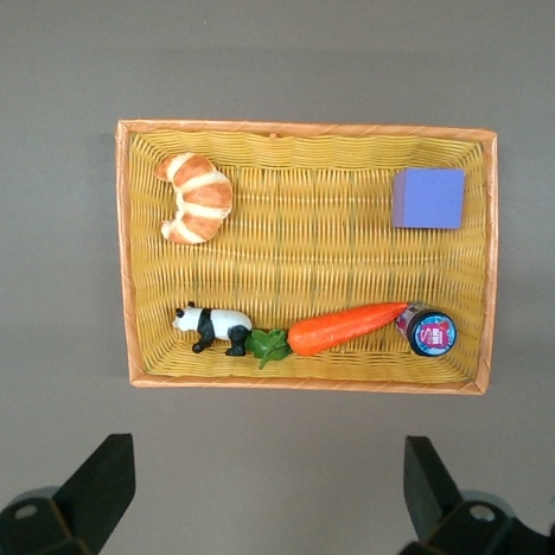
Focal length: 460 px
Can you estimate how wide the tray at x=131, y=237 actually is?
=> 0.278 m
What is the longest dimension of the tray at x=131, y=237?
=> 0.397 m
In this picture, how far from the camera is the tray at x=131, y=237?
=> 0.490 m
